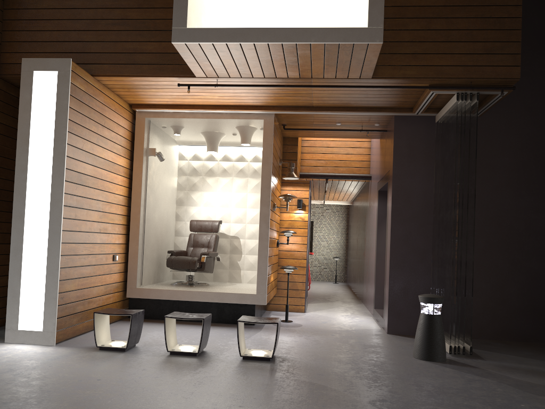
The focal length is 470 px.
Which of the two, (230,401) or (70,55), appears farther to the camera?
(70,55)

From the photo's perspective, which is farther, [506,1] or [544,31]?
[544,31]

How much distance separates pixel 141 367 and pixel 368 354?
7.91 feet

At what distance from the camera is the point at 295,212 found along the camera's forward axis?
828 cm

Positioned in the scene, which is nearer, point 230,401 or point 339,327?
point 230,401

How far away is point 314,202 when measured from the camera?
1441cm

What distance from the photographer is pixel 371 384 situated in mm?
4050

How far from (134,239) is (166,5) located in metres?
3.12

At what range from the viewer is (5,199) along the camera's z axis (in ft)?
19.4

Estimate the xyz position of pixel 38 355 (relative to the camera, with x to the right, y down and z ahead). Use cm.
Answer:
(-227, 123, 456)

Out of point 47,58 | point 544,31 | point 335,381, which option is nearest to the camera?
point 335,381

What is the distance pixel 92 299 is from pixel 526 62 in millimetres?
6550

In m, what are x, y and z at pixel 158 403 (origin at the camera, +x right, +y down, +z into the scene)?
(-0.82, 1.25, 3.37)

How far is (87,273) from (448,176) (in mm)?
4470

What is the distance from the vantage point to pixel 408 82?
5352 mm

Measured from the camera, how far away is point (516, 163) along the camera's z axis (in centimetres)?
643

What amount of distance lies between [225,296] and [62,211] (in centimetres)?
250

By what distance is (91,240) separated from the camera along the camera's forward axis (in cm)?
572

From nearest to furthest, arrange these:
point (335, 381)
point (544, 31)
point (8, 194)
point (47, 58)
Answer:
point (335, 381) < point (47, 58) < point (8, 194) < point (544, 31)

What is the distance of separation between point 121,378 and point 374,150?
21.2 ft

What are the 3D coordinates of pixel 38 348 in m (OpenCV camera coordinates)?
(-2.40, 1.24, 4.84)

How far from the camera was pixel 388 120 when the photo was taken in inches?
274

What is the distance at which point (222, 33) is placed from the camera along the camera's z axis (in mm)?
4488
